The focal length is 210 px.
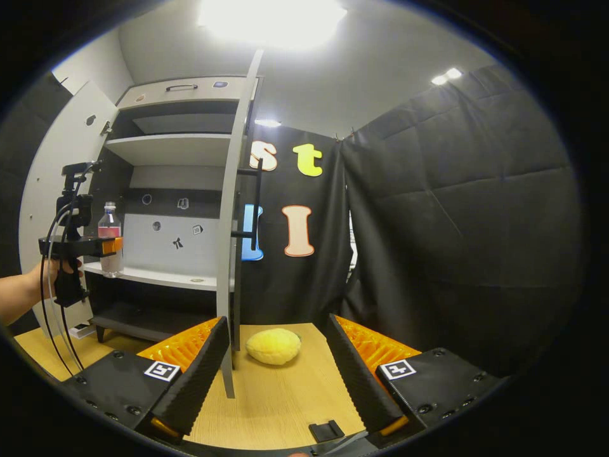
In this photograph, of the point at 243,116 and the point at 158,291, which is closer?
the point at 243,116

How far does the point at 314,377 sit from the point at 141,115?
45.75 inches

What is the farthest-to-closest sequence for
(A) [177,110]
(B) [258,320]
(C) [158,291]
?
(B) [258,320] > (C) [158,291] > (A) [177,110]

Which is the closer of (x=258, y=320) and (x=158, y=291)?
(x=158, y=291)

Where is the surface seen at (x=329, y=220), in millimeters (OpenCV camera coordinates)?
(141, -50, 1124)

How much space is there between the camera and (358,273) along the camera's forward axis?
1091 millimetres

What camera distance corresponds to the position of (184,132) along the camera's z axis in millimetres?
611

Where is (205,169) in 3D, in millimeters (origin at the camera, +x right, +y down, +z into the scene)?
(-366, -260, 671)

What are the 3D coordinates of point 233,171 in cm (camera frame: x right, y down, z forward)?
(-9.1, -8.5, 24.2)

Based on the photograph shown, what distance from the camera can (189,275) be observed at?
1.694ft

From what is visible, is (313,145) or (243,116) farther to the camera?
(313,145)

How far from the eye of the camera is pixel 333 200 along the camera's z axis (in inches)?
45.50

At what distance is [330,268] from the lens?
1.085m

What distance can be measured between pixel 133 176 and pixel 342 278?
46.36 inches

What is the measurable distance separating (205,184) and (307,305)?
0.840 meters

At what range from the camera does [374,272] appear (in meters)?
0.934

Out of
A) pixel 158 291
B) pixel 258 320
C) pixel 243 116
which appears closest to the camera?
pixel 243 116

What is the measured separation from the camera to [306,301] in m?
1.018

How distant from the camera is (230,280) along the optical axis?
442 millimetres

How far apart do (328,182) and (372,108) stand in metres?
0.977

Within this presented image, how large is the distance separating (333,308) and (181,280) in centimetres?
87.6

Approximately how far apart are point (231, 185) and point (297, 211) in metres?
0.803

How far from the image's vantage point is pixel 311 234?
1.068 metres
